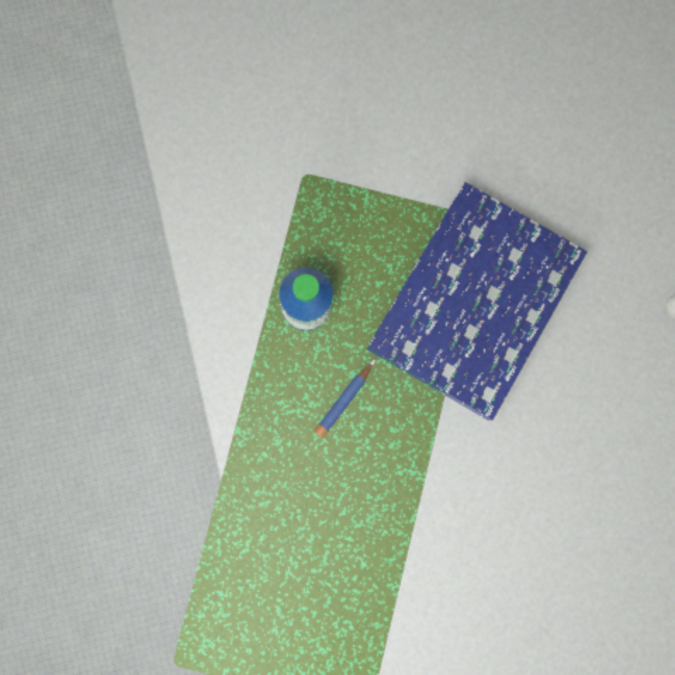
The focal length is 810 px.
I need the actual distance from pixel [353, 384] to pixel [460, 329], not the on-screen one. 156 mm.
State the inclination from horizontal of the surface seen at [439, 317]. 0°.
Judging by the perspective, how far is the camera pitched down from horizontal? 83°.
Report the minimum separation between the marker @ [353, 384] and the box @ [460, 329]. 7 mm.
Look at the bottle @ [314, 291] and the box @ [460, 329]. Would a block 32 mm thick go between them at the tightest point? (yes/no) Yes.
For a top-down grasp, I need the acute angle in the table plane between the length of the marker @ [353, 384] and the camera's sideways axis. 53°.
